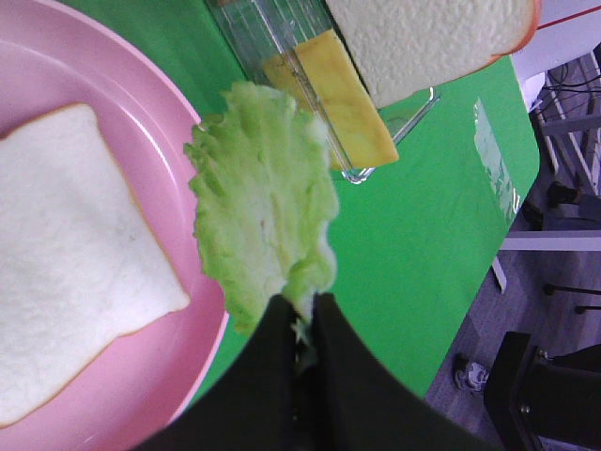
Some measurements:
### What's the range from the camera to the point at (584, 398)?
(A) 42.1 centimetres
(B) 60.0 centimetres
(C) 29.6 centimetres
A

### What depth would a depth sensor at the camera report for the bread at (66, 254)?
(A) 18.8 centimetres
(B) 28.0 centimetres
A

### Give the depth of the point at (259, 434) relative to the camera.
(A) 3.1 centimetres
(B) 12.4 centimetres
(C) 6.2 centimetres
C

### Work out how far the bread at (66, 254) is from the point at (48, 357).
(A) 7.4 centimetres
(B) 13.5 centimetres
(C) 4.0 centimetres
C

